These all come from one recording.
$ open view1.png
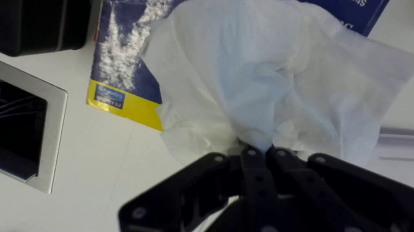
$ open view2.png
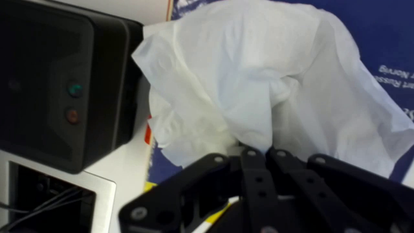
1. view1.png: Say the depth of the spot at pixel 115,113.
20.2 cm
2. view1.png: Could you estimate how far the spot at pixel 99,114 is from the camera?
26.2 cm
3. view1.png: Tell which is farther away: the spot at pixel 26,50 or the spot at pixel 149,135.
The spot at pixel 149,135
